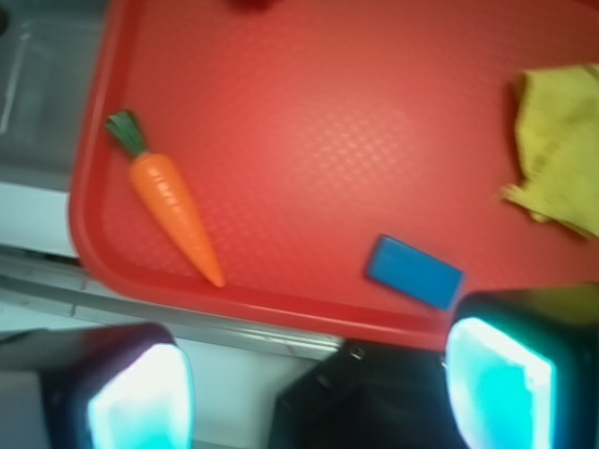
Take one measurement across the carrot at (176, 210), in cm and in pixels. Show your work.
Physical size: about 12.6 cm
Edge pixels: (113, 115), (224, 282)
Size in the image = sqrt((224 - 113)^2 + (282 - 115)^2) = 201 px
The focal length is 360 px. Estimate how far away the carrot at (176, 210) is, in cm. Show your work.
Distance = focal length * physical size / size in the image = 360 * 12.6 / 201 = 22.6 cm
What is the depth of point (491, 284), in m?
0.246
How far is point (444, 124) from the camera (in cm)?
24.8
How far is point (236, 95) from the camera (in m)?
0.240
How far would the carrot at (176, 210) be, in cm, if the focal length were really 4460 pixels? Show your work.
Distance = focal length * physical size / size in the image = 4460 * 12.6 / 201 = 279.6 cm
